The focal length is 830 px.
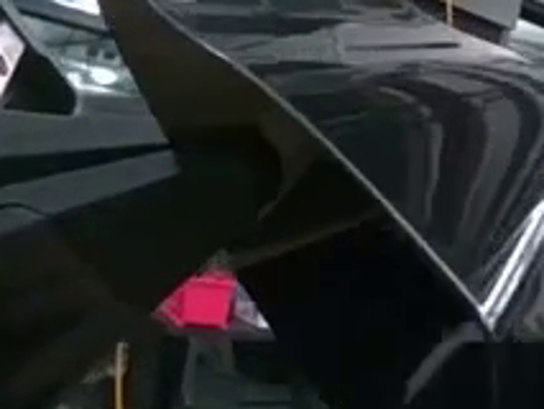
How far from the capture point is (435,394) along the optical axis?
84 mm

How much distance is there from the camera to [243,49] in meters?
0.115

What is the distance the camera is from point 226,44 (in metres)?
0.115

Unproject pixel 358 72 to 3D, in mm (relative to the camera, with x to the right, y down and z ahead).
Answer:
(12, -18, 112)

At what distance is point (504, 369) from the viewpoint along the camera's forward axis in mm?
90

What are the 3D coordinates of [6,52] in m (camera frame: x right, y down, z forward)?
(-0.064, -0.038, 0.227)

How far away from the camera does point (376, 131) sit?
0.103m

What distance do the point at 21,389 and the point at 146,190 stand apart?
1.84 inches

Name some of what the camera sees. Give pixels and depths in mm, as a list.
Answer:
- shiny pointed plate (366, 77): 111 mm

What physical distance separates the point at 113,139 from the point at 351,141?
0.058 m

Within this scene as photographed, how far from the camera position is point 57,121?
0.513 feet

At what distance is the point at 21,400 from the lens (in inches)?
6.25

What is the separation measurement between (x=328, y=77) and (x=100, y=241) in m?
0.053

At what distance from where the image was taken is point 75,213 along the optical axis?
0.458ft
